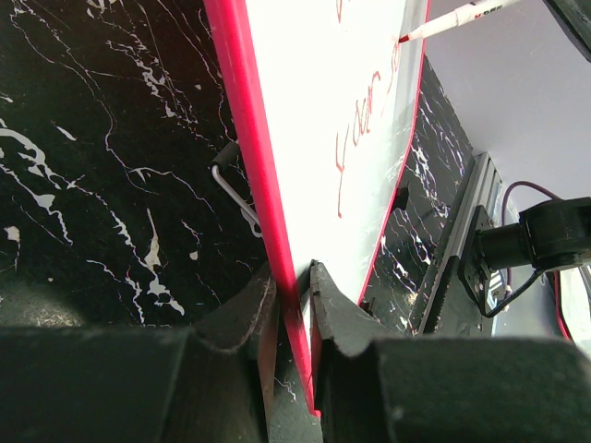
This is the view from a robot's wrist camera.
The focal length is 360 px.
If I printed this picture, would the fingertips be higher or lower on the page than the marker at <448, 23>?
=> lower
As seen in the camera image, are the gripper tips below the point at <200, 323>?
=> no
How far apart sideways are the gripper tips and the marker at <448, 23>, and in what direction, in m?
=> 0.095 m right
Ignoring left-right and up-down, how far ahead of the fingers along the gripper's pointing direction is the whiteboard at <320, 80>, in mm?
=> 29 mm
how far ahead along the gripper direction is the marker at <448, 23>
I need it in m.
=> 0.158 m
